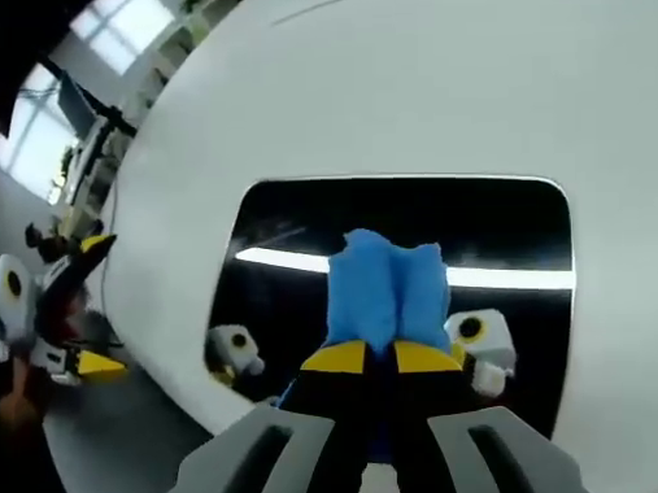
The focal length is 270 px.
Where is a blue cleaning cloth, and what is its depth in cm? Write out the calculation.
Pixel: (387, 288)
Edges: (329, 290), (448, 296)
Size in pixels = sqrt((448 - 329)^2 + (296 - 290)^2) = 119 px
Actual size: about 5.2 cm
Depth = focal length * actual size / size in pixels = 270 * 5.2 / 119 = 11.8 cm
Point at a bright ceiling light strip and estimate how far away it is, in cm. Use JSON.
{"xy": [460, 278], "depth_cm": 12.9}
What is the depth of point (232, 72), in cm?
36.7
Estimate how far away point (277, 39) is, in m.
0.358
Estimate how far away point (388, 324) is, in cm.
10.4
